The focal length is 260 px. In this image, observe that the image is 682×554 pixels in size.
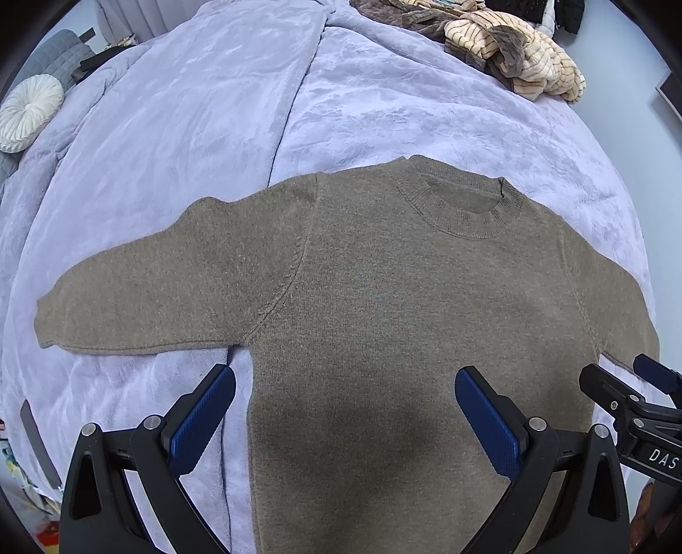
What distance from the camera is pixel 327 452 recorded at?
179 millimetres

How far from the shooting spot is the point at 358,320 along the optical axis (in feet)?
0.657

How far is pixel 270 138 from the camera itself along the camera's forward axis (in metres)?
0.258

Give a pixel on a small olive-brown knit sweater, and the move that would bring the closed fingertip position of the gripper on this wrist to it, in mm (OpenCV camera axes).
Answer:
(383,307), offset (34, -23, 73)

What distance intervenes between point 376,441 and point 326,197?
208 millimetres

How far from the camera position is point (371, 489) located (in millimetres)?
169

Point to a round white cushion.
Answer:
(30, 111)

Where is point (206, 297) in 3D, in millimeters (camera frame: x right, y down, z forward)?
(-114, 4, 205)

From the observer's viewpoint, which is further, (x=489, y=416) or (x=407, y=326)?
(x=407, y=326)

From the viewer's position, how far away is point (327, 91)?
10.80 inches

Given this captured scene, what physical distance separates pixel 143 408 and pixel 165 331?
0.087m

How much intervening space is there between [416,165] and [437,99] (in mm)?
151

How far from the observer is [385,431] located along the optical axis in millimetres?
183

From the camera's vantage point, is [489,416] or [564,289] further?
[564,289]

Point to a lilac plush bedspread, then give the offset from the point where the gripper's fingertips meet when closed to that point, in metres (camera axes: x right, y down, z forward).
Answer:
(204, 127), offset (-0.175, -0.248, 0.128)

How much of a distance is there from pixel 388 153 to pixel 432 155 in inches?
1.87

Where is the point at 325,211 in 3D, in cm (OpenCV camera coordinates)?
(-1.3, -7.0, 22.0)

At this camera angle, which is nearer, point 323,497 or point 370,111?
point 323,497

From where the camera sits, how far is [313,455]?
0.178 meters

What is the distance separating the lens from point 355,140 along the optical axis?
0.252 meters
